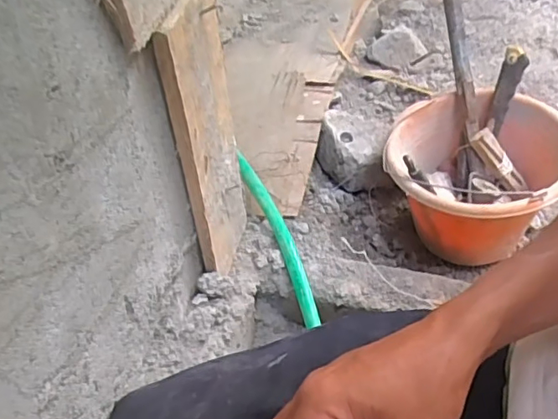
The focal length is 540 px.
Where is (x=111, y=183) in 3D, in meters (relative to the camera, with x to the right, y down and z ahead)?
(-0.127, -0.019, 0.418)

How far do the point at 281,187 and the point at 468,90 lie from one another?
0.987 ft

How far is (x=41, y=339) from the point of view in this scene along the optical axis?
0.360m

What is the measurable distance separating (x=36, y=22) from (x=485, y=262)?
26.53 inches

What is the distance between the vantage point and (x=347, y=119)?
2.850 ft

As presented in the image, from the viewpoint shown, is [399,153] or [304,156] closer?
[399,153]

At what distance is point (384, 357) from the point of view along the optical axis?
29.0 centimetres

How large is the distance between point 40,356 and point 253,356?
0.166 metres

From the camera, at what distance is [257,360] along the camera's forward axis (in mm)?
443

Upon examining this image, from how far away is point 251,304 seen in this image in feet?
2.274

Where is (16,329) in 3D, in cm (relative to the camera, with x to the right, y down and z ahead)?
(-16.1, 7.4, 33.4)

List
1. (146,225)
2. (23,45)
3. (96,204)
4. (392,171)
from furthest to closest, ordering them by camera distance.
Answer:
1. (392,171)
2. (146,225)
3. (96,204)
4. (23,45)

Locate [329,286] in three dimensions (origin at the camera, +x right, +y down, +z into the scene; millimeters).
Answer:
(66, 100, 698)

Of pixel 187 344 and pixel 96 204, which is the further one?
pixel 187 344

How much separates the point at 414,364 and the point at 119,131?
0.274 metres

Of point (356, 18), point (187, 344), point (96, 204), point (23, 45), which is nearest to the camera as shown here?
point (23, 45)

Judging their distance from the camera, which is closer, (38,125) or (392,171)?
(38,125)

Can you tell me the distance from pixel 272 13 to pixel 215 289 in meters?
0.753

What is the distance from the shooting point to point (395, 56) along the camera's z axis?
3.527ft

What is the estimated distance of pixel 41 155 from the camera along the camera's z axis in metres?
0.332

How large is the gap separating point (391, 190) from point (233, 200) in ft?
1.085

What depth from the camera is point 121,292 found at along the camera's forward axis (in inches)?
18.14

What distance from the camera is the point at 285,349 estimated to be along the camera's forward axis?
448mm
